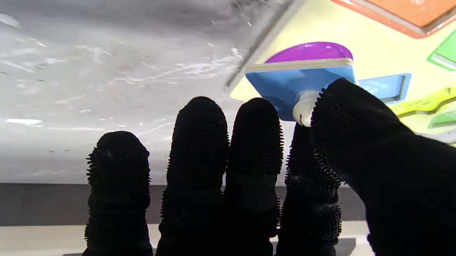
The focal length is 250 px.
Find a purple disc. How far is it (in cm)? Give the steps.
Pixel: (318, 49)
Opposite edges: (277, 53), (348, 49)
Size in pixels = √((348 − 277)² + (53 − 49)²) = 71 px
True size ≈ 3.3 cm
Distance = focal length × true size / size in pixels = 250 × 3.3 / 71 = 11.6 cm
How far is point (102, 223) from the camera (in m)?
0.095
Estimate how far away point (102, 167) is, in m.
0.090
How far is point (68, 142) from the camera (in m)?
0.209
